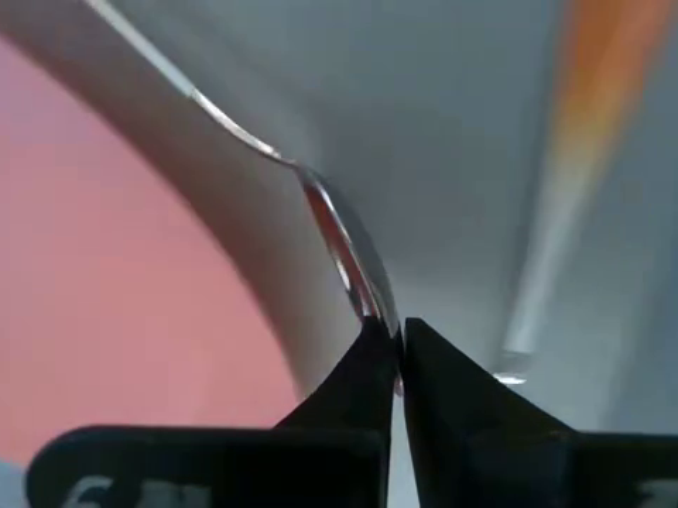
the point at x=656, y=357 camera distance: 11.0 centimetres
the thin silver stem at x=199, y=98 depth (from camera): 10.3 centimetres
the point at x=390, y=117 depth estimate: 9.3 centimetres
farther from lens, the point at x=612, y=206 or the spoon at x=349, y=261: the spoon at x=349, y=261
nearer to lens (the point at x=228, y=377 / the point at x=201, y=134): the point at x=201, y=134
the point at x=393, y=137 camera distance: 9.6 centimetres
depth reading for the point at x=633, y=186: 8.8 centimetres
